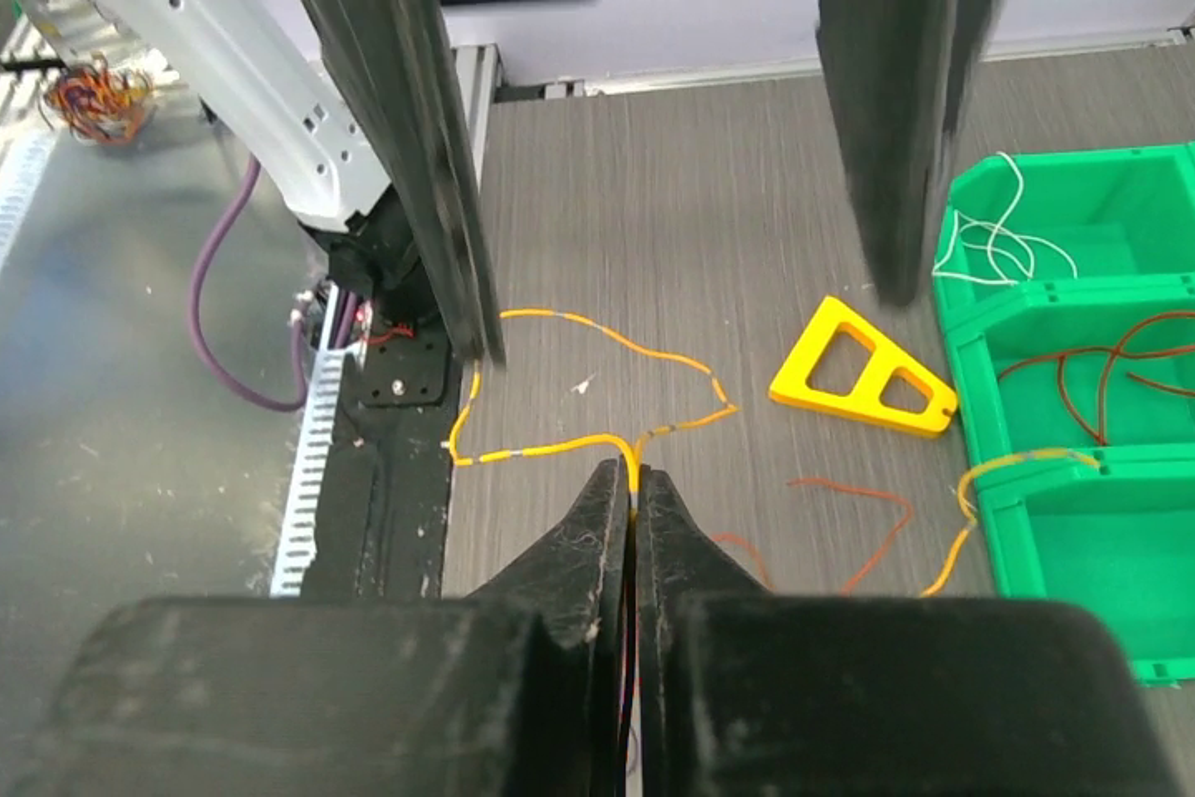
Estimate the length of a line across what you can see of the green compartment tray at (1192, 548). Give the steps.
True size: about 12.5 cm
Opposite edges: (1162, 463), (1164, 682)
Apparent size = sqrt((1164 - 1162)^2 + (682 - 463)^2) = 219 px
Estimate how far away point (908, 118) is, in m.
0.123
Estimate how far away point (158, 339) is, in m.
0.630
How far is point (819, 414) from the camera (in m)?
0.544
